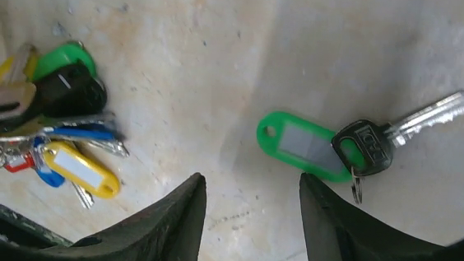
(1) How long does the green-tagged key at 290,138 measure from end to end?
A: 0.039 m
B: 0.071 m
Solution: A
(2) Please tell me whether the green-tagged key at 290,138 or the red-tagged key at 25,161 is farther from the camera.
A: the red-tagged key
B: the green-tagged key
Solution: A
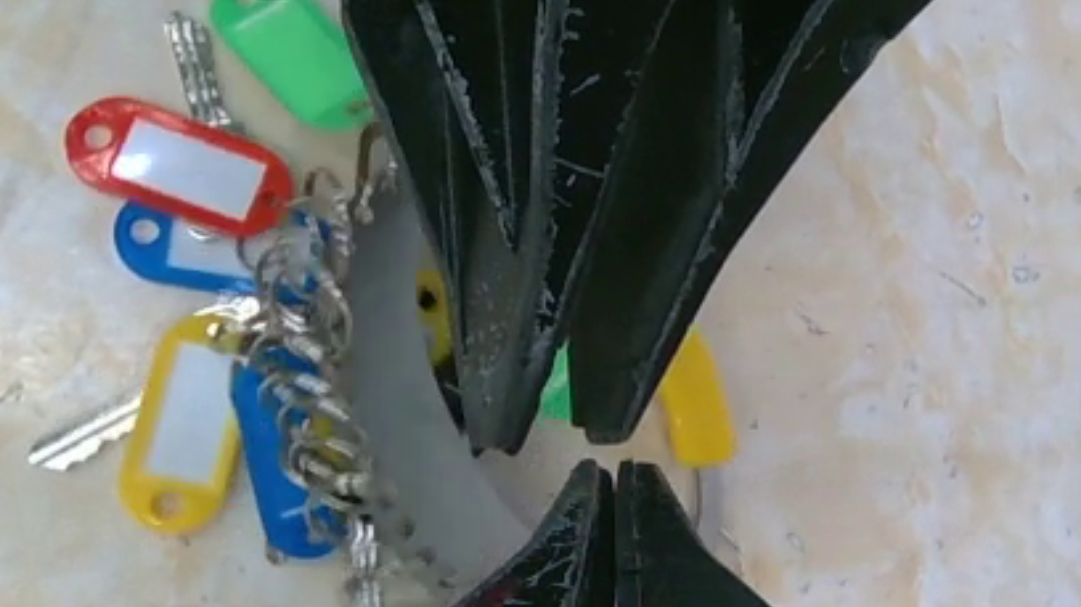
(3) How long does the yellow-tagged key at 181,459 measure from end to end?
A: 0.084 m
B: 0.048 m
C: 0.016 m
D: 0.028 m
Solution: B
